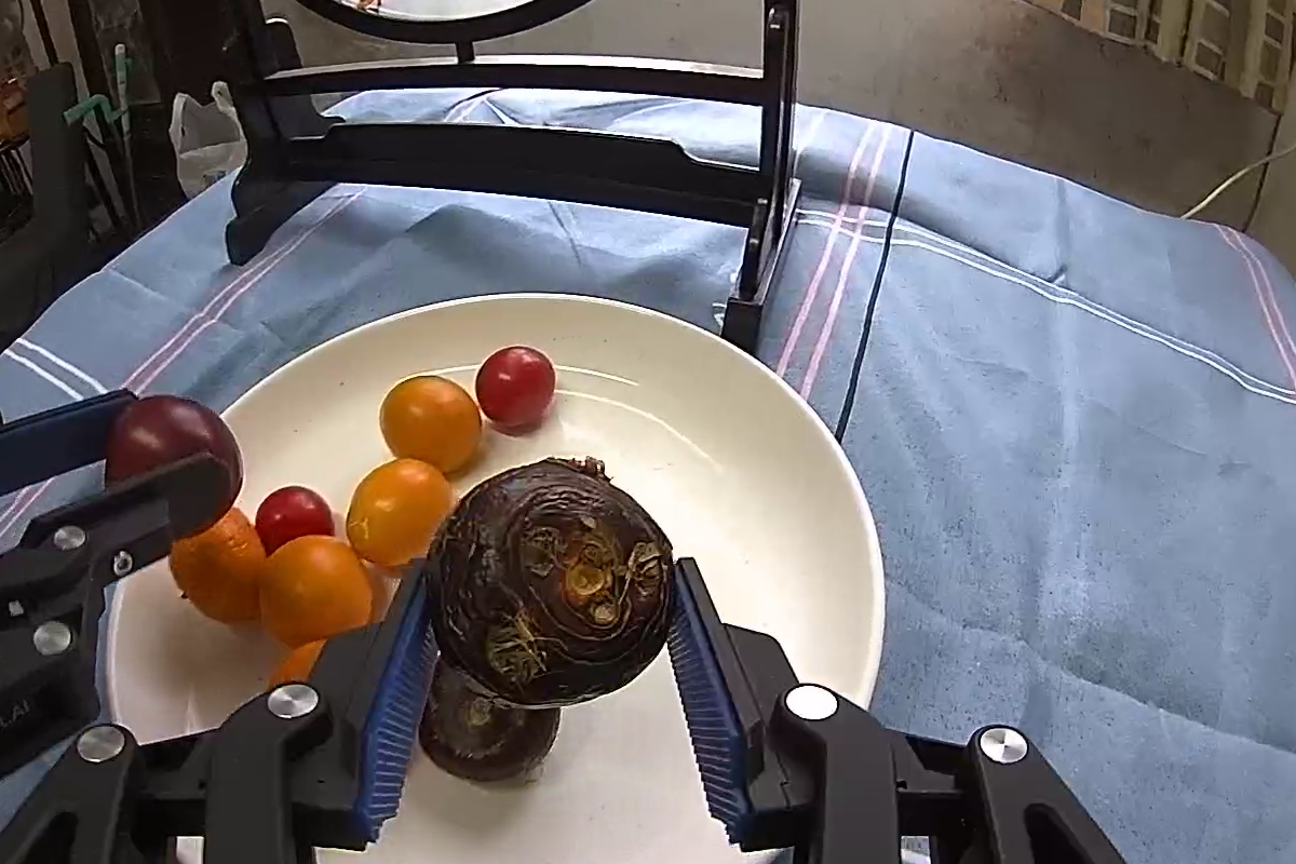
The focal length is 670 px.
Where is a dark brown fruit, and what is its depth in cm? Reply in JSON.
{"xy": [548, 567], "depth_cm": 10.3}
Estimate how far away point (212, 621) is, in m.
0.212
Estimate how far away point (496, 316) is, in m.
0.285
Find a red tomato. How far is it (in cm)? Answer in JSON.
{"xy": [517, 381], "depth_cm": 25.3}
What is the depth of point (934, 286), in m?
0.316
